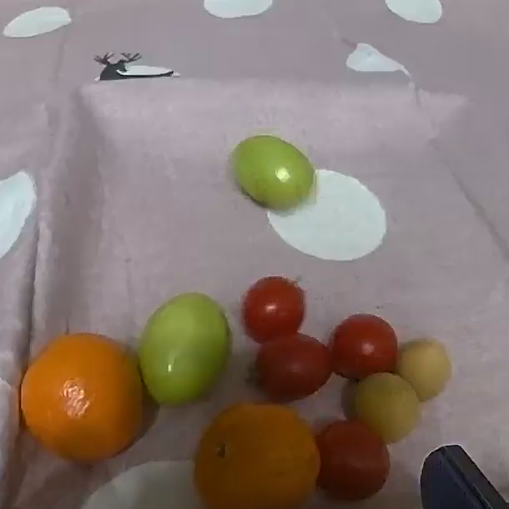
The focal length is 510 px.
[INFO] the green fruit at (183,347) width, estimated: 1.5in
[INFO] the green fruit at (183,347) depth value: 7.5in
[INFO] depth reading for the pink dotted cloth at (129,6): 18.0in
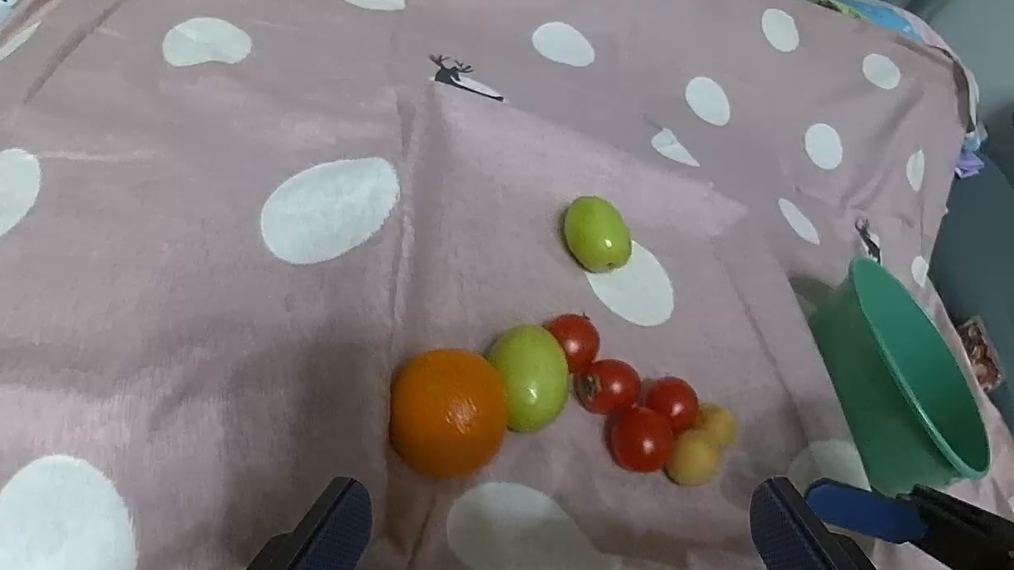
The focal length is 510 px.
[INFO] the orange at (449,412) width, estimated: 1.6in
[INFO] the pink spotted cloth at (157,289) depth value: 6.2in
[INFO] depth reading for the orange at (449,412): 6.4in
